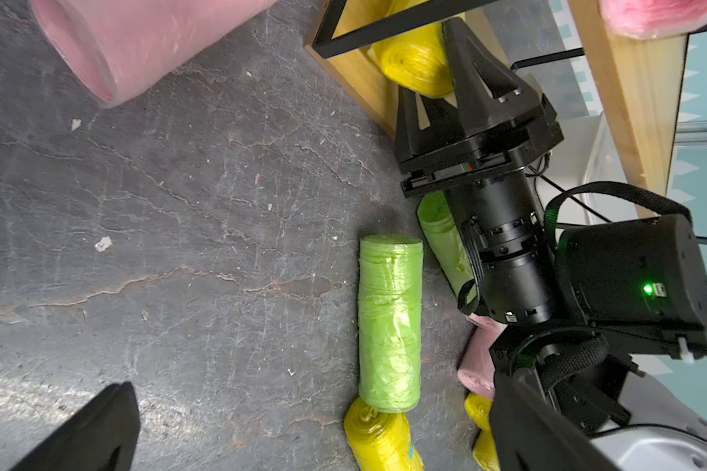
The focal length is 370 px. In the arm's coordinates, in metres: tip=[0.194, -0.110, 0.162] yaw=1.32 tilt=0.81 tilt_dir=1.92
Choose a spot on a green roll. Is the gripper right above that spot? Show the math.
Green roll: pixel (391, 256)
Going straight down, the gripper lands at: (132, 284)
Gap right in the image ≈ 0.184 m
Gap up in the image ≈ -0.004 m
Image right, in the arm's axes = (cos(yaw), sin(yaw)) = (cos(1.32), sin(1.32)) = (0.248, 0.969)
Image up, in the arm's axes = (-sin(yaw), cos(yaw)) = (-0.969, 0.248)
Move = gap right * image right + gap up * image up = 0.184 * (0.248, 0.969) + (-0.004) * (-0.969, 0.248) = (0.050, 0.177) m
New position = tip + move = (0.194, -0.110) + (0.050, 0.177) = (0.244, 0.067) m
Distance to move = sqrt(0.050^2 + 0.177^2) = 0.184 m
Lined up (within 0.02 m)? 0.184 >= 0.02, so no
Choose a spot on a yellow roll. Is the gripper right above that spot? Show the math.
Yellow roll: pixel (380, 435)
Going straight down, the gripper lands at: (132, 284)
Gap right in the image ≈ 0.174 m
Gap up in the image ≈ -0.139 m
Image right, in the arm's axes = (cos(yaw), sin(yaw)) = (cos(1.32), sin(1.32)) = (0.248, 0.969)
Image up, in the arm's axes = (-sin(yaw), cos(yaw)) = (-0.969, 0.248)
Move = gap right * image right + gap up * image up = 0.174 * (0.248, 0.969) + (-0.139) * (-0.969, 0.248) = (0.178, 0.134) m
New position = tip + move = (0.194, -0.110) + (0.178, 0.134) = (0.372, 0.024) m
Distance to move = sqrt(0.178^2 + 0.134^2) = 0.223 m
Lined up (within 0.02 m)? 0.223 >= 0.02, so no
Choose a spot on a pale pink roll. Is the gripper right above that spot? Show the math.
Pale pink roll: pixel (477, 363)
Going straight down, the gripper lands at: (132, 284)
Gap right in the image ≈ 0.372 m
Gap up in the image ≈ -0.149 m
Image right, in the arm's axes = (cos(yaw), sin(yaw)) = (cos(1.32), sin(1.32)) = (0.248, 0.969)
Image up, in the arm's axes = (-sin(yaw), cos(yaw)) = (-0.969, 0.248)
Move = gap right * image right + gap up * image up = 0.372 * (0.248, 0.969) + (-0.149) * (-0.969, 0.248) = (0.237, 0.324) m
New position = tip + move = (0.194, -0.110) + (0.237, 0.324) = (0.431, 0.214) m
Distance to move = sqrt(0.237^2 + 0.324^2) = 0.401 m
Lined up (within 0.02 m)? 0.401 >= 0.02, so no
